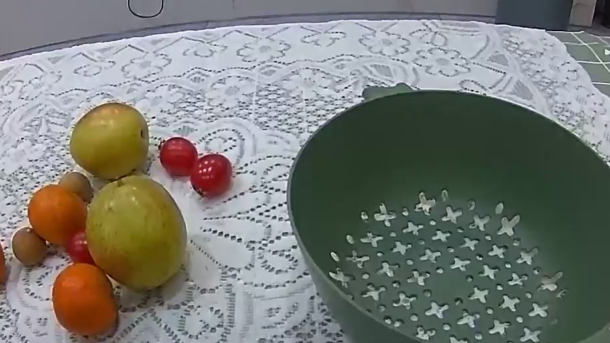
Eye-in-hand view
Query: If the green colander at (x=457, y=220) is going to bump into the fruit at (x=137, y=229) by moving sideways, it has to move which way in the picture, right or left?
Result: left
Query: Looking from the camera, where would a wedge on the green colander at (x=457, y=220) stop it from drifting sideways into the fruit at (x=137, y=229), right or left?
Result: left
